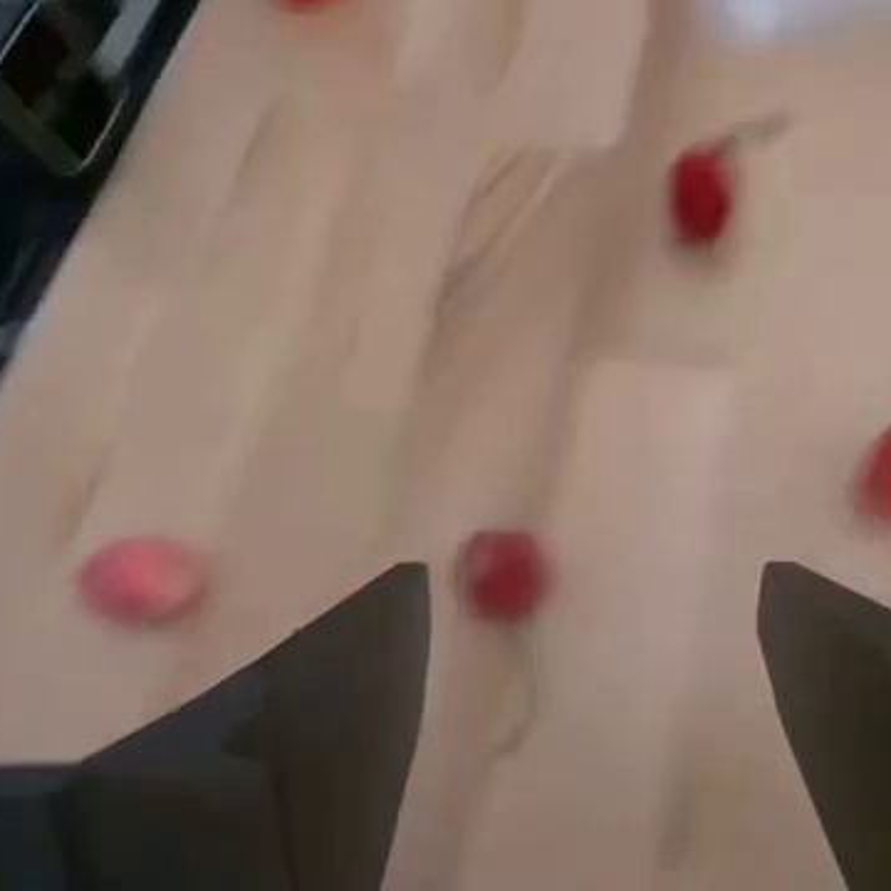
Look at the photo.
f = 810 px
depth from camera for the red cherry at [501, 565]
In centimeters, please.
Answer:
20.2 cm.
